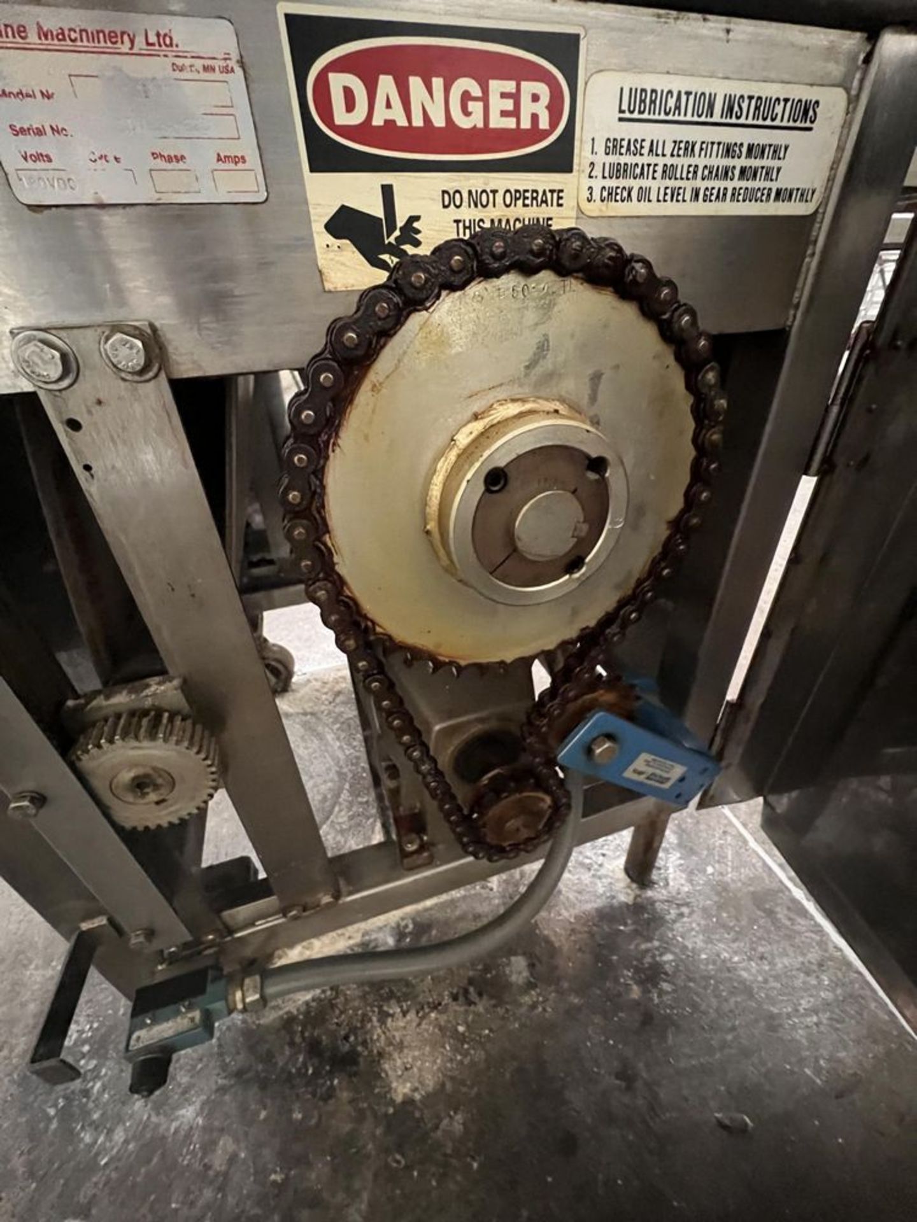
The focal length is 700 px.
[request] Does the toothed gear at column 148, row 766 measure less than 4.4 cm from side to side?
A: Yes
B: No
[reply] B
[request] I need the width of the rusty chain links.
A: 9.5 cm
B: 16.3 cm
C: 48.3 cm
D: 28.1 cm
[reply] B
[request] Compute the real length of the metal support bracket at column 180, row 577.
A: 26.0 cm
B: 8.3 cm
C: 4.7 cm
D: 14.7 cm
[reply] A
